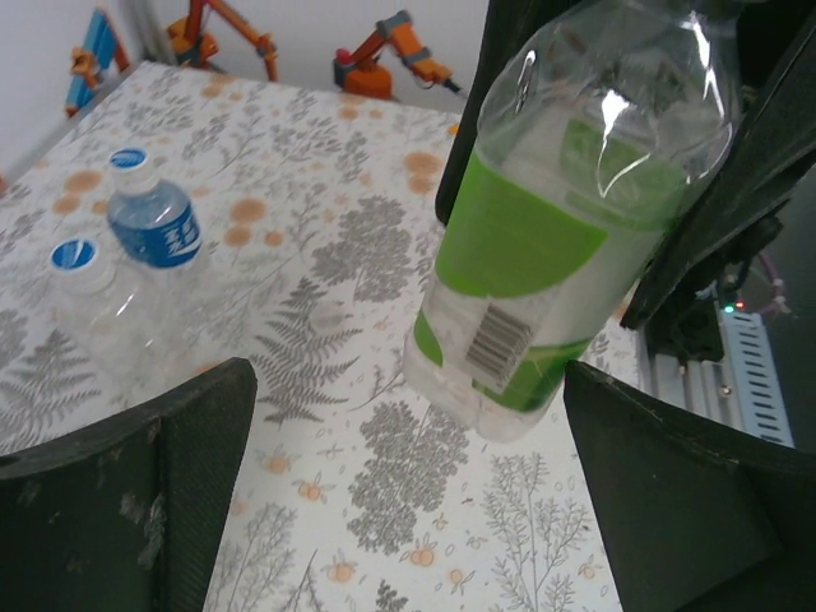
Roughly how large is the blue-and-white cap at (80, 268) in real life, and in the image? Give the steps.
Actual span ≈ 3.6 cm
Edges: (61, 242), (97, 290)
Span in pixels = √((97 − 61)² + (290 − 242)²) = 60 px
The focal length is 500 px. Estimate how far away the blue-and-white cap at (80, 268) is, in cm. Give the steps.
Distance = focal length × actual span ÷ span in pixels = 500 × 3.6 ÷ 60 = 30.0 cm
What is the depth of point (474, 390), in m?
0.162
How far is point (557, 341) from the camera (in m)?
0.137
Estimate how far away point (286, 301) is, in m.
0.489
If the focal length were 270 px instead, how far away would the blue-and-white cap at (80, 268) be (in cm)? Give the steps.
Distance = focal length × actual span ÷ span in pixels = 270 × 3.6 ÷ 60 = 16.2 cm
